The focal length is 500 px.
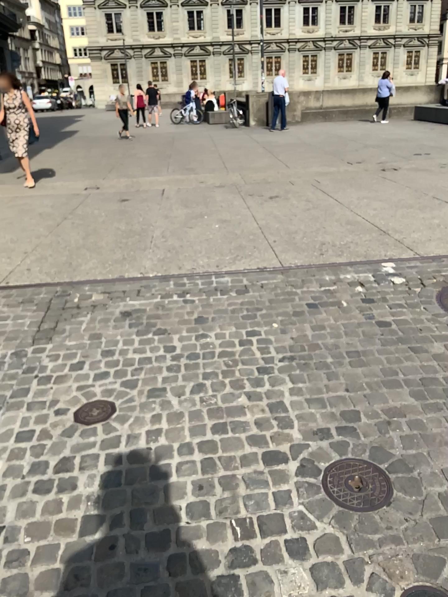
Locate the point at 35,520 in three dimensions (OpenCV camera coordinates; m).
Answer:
(-0.68, 0.83, 1.83)

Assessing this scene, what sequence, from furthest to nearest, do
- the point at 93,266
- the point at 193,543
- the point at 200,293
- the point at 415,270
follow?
the point at 93,266 > the point at 415,270 > the point at 200,293 > the point at 193,543

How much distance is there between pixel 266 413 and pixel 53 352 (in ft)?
4.35

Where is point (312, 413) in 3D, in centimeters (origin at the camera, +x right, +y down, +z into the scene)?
(41, 55, 228)

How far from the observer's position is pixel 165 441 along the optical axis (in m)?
2.16

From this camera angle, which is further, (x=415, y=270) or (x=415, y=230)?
(x=415, y=230)

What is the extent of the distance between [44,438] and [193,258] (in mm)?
2363

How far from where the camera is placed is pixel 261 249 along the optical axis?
4414 mm

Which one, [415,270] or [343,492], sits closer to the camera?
[343,492]

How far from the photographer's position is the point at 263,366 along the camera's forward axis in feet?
8.69

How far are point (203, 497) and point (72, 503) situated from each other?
1.61 ft

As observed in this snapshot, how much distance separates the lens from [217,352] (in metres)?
2.81

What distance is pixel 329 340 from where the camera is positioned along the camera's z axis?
2.86m

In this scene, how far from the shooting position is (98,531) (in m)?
1.76

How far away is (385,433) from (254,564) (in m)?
0.82

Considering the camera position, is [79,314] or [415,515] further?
[79,314]

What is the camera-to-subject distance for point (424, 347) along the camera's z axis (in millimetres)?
2730

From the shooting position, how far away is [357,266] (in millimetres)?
3941

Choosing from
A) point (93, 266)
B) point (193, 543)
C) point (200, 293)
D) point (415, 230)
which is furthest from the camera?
point (415, 230)

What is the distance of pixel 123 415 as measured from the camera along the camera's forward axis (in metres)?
2.34

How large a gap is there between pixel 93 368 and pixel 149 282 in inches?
46.7

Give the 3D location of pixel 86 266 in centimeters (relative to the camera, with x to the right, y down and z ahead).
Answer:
(-115, -22, 423)

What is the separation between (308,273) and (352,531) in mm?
2365
